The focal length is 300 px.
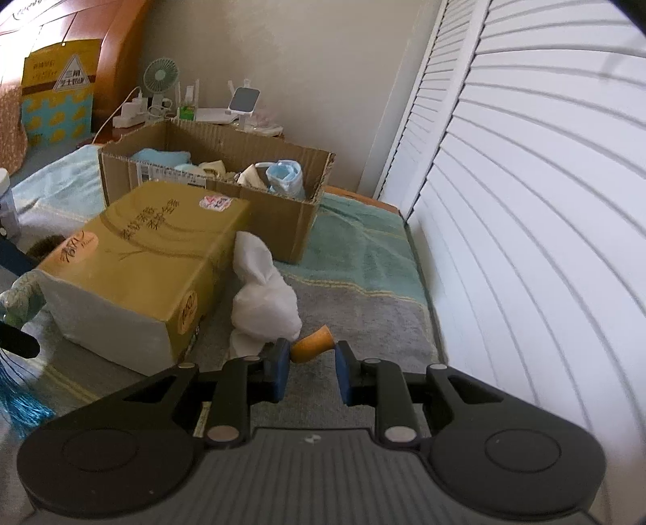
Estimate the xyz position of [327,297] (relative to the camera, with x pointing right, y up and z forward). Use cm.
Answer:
(1.2, -1.5, 23.7)

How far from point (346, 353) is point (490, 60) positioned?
348 mm

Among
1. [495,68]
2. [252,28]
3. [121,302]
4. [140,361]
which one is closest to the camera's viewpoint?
[121,302]

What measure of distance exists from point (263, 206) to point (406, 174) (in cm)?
51.3

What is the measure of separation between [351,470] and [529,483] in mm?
34

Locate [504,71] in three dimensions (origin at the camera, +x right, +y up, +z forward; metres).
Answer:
(0.190, 0.205, 0.199)

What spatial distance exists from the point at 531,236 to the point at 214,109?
901 millimetres

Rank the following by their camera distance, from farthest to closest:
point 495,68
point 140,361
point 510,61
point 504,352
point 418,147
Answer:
1. point 418,147
2. point 495,68
3. point 510,61
4. point 504,352
5. point 140,361

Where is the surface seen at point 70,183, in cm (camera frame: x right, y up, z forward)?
(-32.4, 12.7, 29.0)

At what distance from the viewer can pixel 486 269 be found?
8.06 inches

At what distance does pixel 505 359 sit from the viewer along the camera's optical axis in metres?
0.156

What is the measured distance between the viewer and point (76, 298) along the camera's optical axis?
11.9 cm

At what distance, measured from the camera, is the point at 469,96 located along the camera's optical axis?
11.01 inches

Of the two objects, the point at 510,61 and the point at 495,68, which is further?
the point at 495,68

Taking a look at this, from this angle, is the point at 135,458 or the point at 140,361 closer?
the point at 135,458

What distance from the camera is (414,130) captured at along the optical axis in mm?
648

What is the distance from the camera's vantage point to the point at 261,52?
716mm

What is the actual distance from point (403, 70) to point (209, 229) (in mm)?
840

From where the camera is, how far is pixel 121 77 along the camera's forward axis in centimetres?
61.1

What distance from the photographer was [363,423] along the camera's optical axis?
159 mm

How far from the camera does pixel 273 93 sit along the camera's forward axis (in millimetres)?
797

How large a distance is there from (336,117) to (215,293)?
2.693ft

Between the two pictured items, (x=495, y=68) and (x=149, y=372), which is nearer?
(x=149, y=372)
